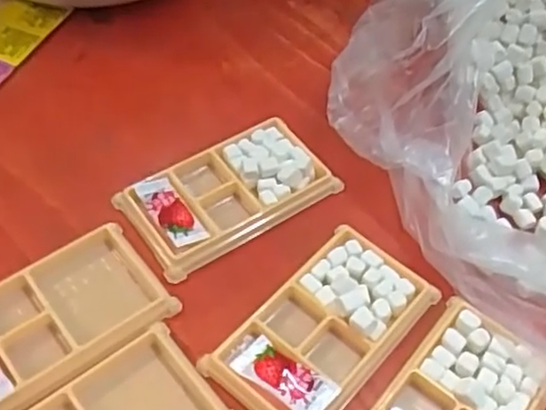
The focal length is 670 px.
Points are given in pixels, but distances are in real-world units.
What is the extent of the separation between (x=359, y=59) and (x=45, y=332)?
10.95 inches

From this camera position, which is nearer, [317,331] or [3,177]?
[317,331]

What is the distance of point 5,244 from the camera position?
0.44m

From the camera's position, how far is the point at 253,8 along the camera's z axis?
58.8cm

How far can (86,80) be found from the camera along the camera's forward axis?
537 millimetres

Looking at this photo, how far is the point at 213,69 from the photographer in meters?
0.54

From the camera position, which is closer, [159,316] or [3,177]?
[159,316]

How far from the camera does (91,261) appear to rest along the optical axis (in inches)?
16.77

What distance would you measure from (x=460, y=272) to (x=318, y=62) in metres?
0.23

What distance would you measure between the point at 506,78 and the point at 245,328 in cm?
26.6

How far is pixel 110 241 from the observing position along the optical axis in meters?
0.43

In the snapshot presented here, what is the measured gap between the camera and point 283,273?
42.0cm

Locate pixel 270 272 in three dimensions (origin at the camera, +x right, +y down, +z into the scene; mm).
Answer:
(-1, 43, 424)

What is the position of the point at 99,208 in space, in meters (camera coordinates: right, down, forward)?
(-0.117, 0.003, 0.458)

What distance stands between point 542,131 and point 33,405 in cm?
37.9

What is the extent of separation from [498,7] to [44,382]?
385mm

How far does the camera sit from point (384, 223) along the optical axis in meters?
0.46

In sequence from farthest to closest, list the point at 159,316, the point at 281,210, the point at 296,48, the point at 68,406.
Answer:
the point at 296,48 > the point at 281,210 > the point at 159,316 > the point at 68,406

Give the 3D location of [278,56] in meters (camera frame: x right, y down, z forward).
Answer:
(0.005, -0.122, 0.552)

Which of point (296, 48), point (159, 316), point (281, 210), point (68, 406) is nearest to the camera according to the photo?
point (68, 406)

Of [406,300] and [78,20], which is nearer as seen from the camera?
[406,300]

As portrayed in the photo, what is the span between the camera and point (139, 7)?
583 mm

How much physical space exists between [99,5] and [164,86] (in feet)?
0.32
